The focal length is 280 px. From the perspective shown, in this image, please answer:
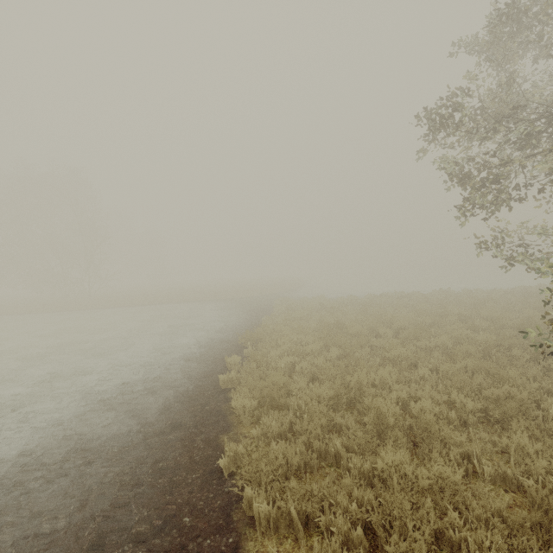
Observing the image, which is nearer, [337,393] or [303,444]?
[303,444]

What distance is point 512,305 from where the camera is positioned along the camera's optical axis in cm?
1342

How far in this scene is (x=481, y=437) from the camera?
446 centimetres

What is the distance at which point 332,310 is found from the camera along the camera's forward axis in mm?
14648

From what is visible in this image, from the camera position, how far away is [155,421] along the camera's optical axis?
5.78 m

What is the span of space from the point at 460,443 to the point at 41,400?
948cm

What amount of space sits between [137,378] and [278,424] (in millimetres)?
5508

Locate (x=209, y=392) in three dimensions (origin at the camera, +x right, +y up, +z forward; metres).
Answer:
(-1.68, -2.91, 6.93)

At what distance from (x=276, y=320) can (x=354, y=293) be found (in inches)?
601

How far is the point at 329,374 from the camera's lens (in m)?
6.40

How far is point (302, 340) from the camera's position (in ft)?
32.1

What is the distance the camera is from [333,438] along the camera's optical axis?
4250 mm

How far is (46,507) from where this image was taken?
3.79 meters

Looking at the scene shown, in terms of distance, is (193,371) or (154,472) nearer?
(154,472)

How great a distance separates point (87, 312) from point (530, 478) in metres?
28.2

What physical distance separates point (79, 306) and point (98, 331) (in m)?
13.0

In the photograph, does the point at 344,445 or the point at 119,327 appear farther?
the point at 119,327

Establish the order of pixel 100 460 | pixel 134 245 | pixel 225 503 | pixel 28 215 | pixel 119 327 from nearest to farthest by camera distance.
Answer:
pixel 225 503 → pixel 100 460 → pixel 119 327 → pixel 28 215 → pixel 134 245

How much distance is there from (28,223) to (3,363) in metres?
29.5

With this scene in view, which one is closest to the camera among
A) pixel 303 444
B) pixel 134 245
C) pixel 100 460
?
pixel 303 444

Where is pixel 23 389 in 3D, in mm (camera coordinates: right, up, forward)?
(-7420, -3310, 8117)

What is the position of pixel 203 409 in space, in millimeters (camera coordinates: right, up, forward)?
(-1620, -2944, 6137)
